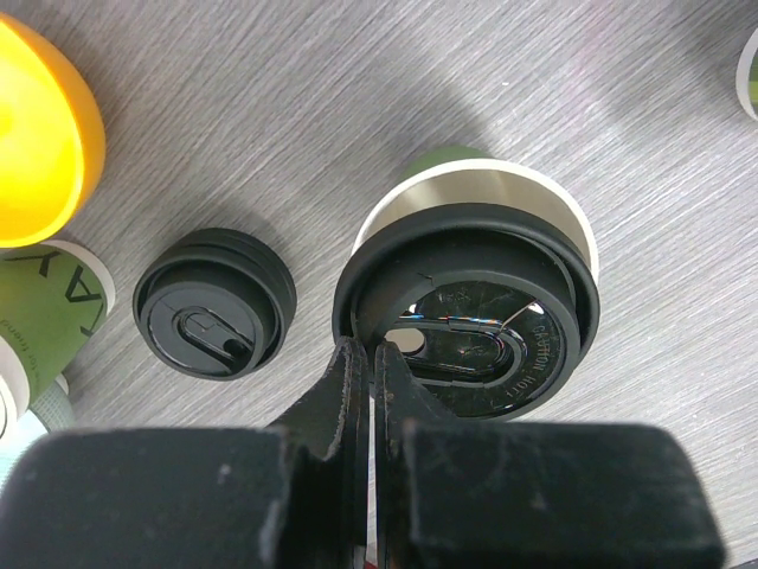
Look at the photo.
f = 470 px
depth of the green printed cup at (56, 287)
No need to be exact. Tell me briefly.
Estimated at 25 centimeters.
what is distance of the orange bowl at (51, 121) to the camera
No need to be exact. Answer in a sentence.
Its depth is about 24 centimeters.
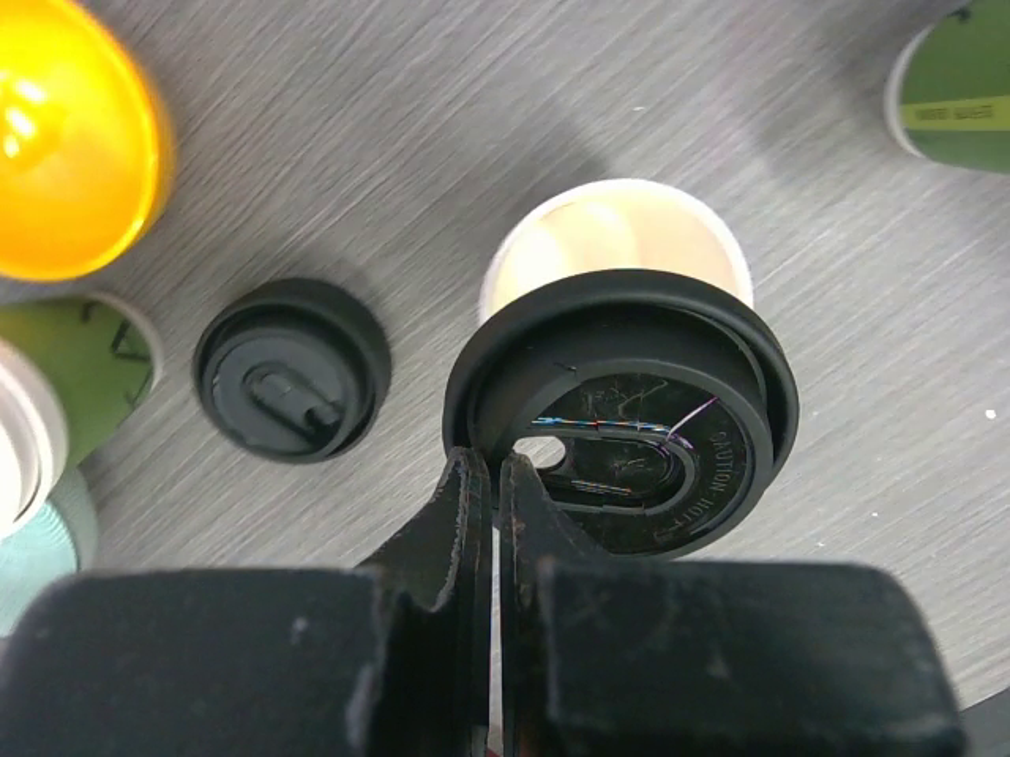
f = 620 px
depth of the green printed cup at (949, 85)
No need to be exact. Tell me briefly.
Estimated at 23 centimeters.
what is distance of the orange bowl at (86, 130) to the camera
No need to be exact. Answer in a sentence.
Its depth is about 27 centimeters.
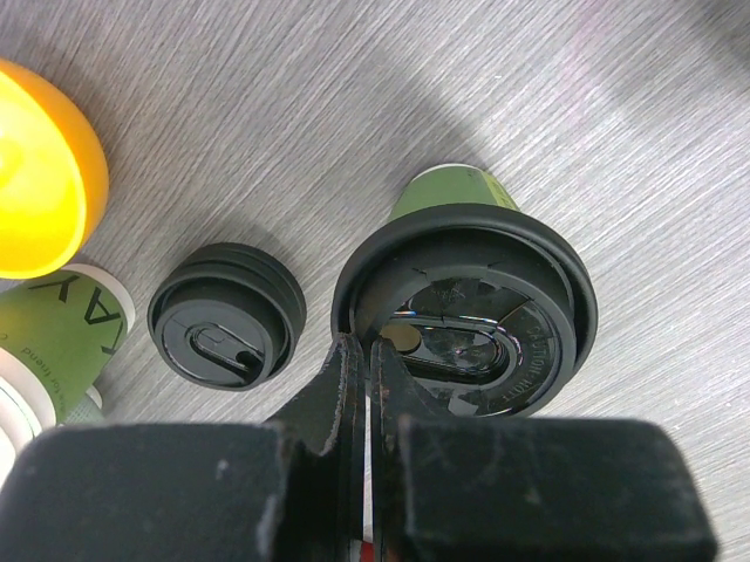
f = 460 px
depth of the black lid at (227, 315)
No need to be exact. Tell me briefly.
Estimated at 25 centimeters.
what is distance of the green printed cup at (66, 321) to the camera
No need to be exact. Answer in a sentence.
Its depth is about 25 centimeters.
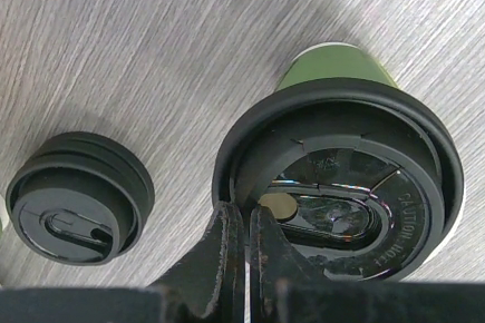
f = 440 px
depth of the black lid at (81, 196)
No need to be exact. Tell me briefly.
Estimated at 26 centimeters.
